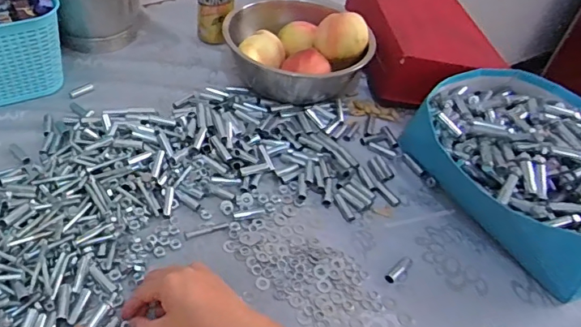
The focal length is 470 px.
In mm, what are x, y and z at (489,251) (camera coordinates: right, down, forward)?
(234, 106, 626)

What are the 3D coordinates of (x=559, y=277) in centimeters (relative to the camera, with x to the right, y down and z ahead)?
(28.8, 12.3, 58.0)

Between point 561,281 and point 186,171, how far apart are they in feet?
1.466

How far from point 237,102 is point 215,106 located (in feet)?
0.132

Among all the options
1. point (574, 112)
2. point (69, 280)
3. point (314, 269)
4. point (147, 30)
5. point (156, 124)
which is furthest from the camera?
point (147, 30)

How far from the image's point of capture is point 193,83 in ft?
2.536

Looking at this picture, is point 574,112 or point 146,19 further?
point 146,19

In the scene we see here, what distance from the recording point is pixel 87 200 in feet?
1.788

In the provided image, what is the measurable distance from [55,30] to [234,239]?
0.400 metres

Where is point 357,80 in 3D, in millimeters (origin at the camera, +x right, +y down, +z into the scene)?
(109, -144, 838)

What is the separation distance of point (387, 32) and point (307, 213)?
0.349 metres

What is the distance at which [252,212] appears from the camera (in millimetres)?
592

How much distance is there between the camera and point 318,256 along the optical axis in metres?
0.572

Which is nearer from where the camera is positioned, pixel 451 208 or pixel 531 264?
pixel 531 264

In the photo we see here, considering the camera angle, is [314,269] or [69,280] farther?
[314,269]

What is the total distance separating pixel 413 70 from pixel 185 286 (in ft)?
1.604

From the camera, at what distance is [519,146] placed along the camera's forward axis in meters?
0.624

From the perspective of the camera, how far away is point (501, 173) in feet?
1.940

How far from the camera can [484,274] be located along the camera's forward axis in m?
0.600

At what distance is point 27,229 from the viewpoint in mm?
481

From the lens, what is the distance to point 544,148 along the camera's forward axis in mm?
609

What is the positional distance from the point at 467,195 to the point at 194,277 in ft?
1.158

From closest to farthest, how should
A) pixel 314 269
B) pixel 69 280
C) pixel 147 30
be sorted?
1. pixel 69 280
2. pixel 314 269
3. pixel 147 30
